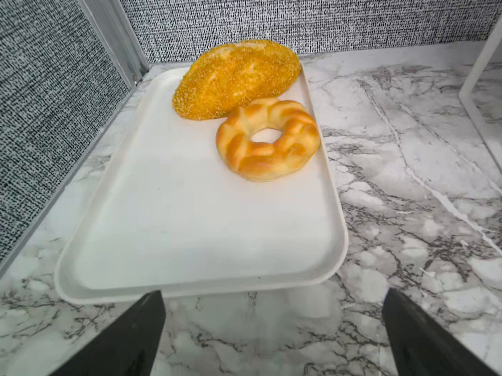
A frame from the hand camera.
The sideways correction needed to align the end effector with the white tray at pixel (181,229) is 3 inches left.
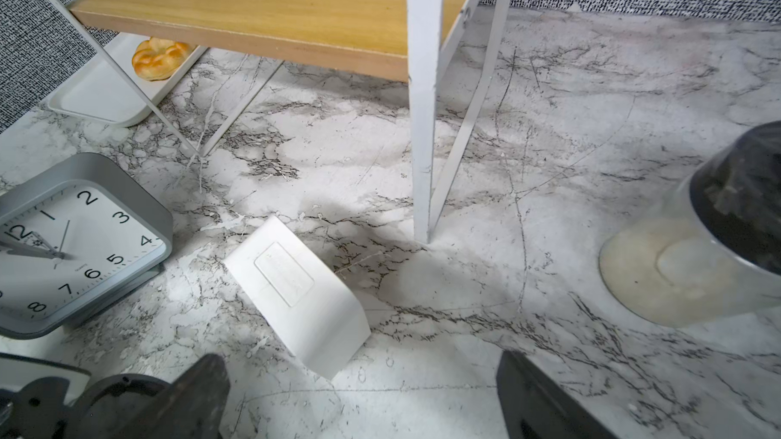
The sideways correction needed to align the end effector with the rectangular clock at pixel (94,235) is 8 inches left.
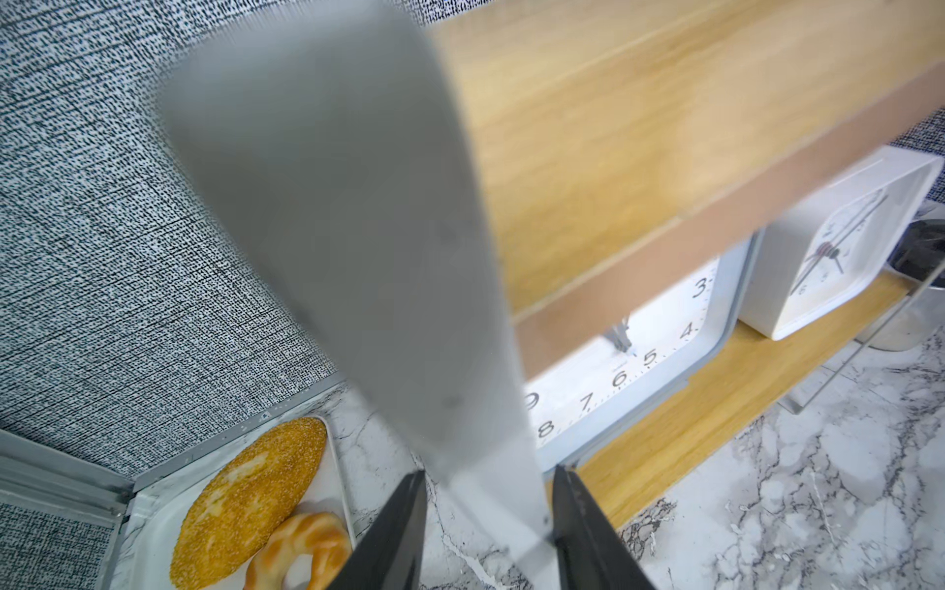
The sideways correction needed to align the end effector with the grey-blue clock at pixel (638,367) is 3 inches right.
